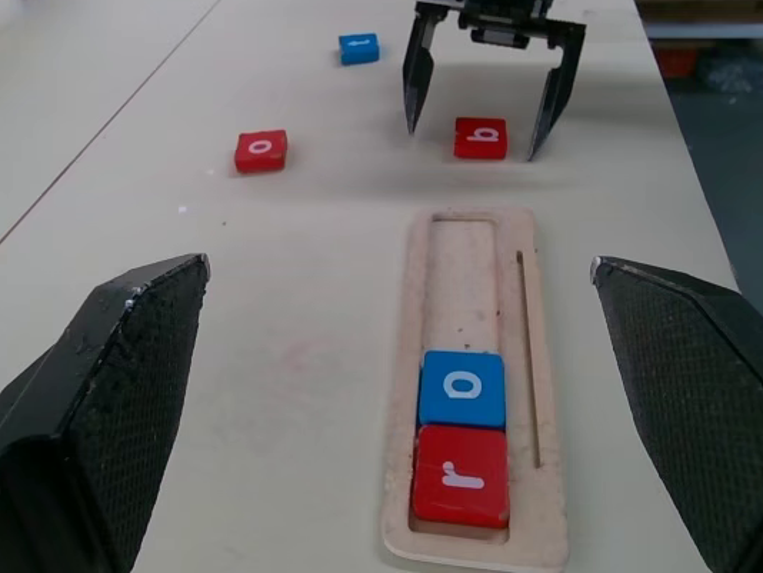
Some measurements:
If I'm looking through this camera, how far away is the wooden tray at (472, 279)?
I'd say 25.3 cm.
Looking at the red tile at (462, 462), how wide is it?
Probably around 3.0 cm.
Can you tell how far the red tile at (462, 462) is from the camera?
Depth: 18.8 cm.
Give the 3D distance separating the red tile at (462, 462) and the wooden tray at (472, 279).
That's roughly 8.8 cm.
